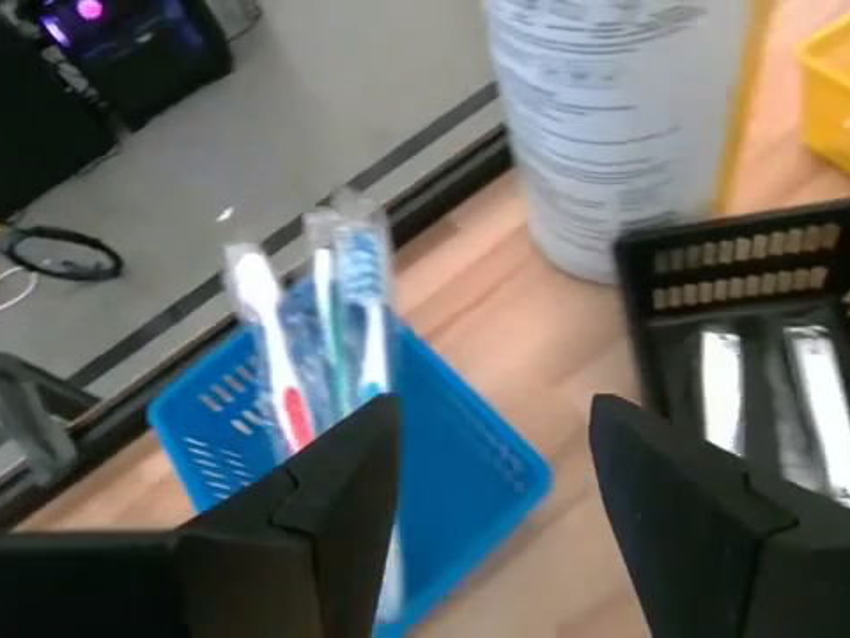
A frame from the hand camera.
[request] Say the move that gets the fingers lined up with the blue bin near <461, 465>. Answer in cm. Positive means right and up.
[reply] (-0.4, -9.4)
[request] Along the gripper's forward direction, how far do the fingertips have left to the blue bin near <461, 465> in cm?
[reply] 12.7
